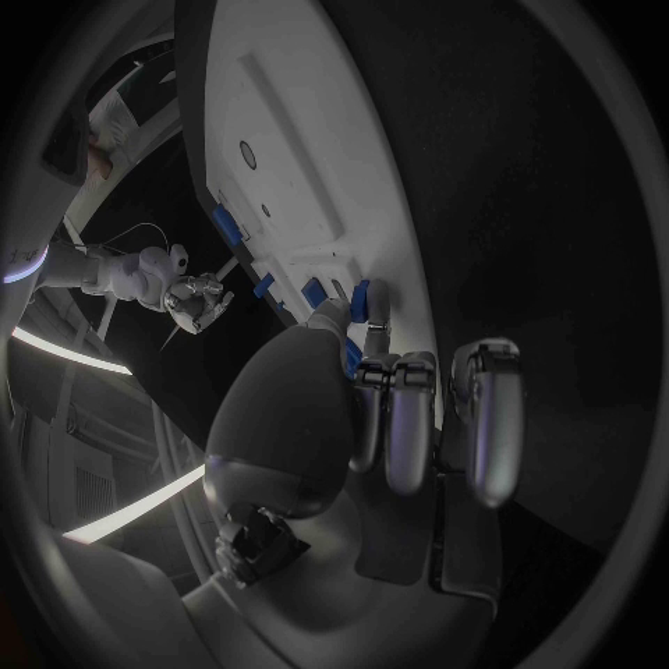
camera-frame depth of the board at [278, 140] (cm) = 8.8
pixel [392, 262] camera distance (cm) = 11.1
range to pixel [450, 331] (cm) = 11.6
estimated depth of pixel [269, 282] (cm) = 29.8
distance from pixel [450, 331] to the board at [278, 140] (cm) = 14.8
